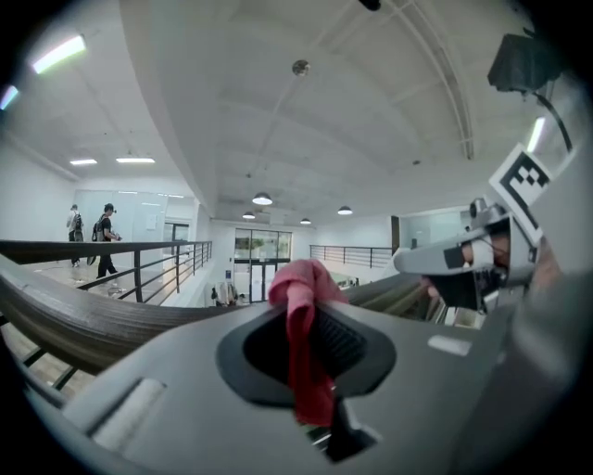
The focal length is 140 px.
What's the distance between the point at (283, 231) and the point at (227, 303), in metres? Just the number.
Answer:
5.08
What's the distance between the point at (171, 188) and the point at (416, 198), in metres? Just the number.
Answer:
8.03
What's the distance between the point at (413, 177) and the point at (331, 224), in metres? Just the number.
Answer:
4.65
